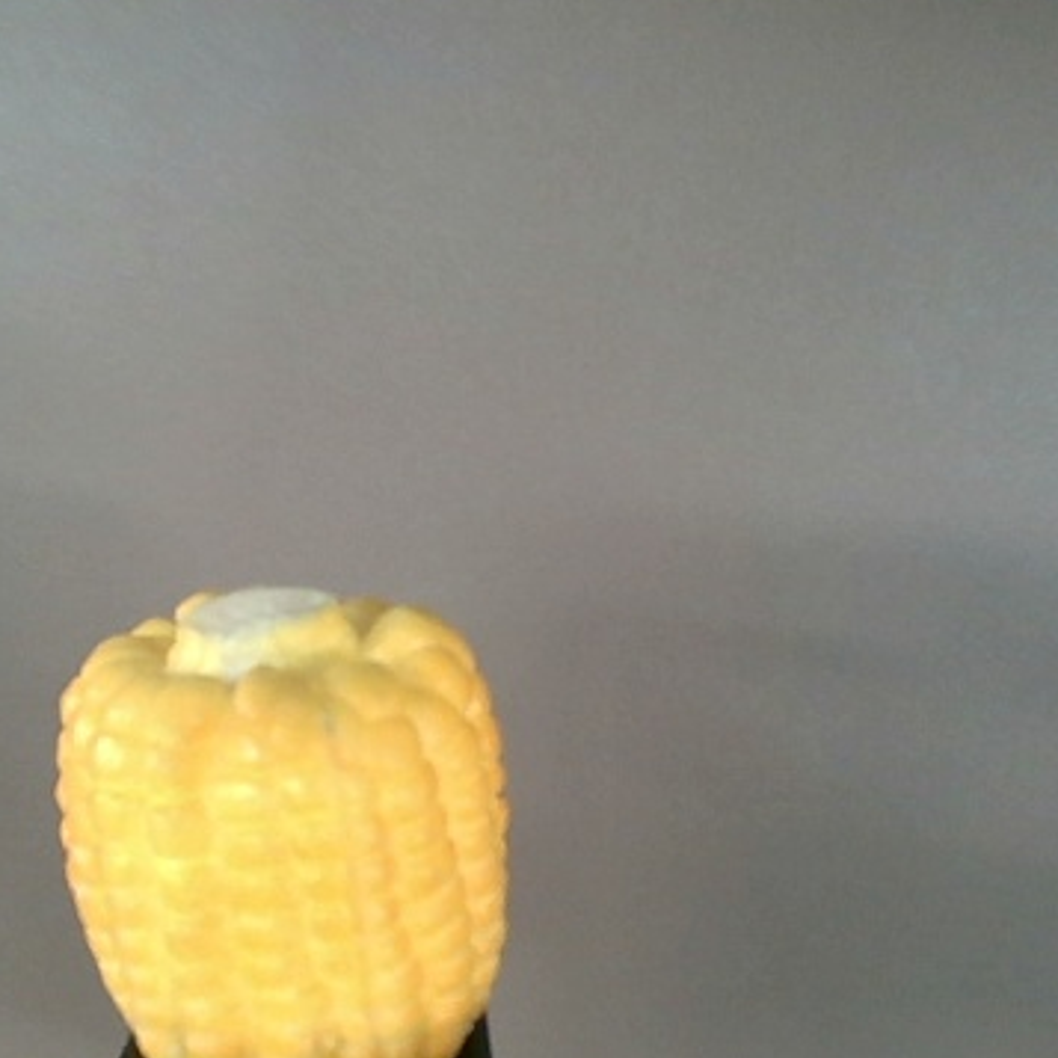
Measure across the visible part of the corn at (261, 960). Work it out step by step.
Actual span ≈ 4.2 cm
Edge pixels: (99, 960), (499, 960)
Span in the image = 499 - 99 = 400 px
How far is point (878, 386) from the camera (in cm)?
28.2
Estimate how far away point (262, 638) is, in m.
0.118
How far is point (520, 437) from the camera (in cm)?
29.1
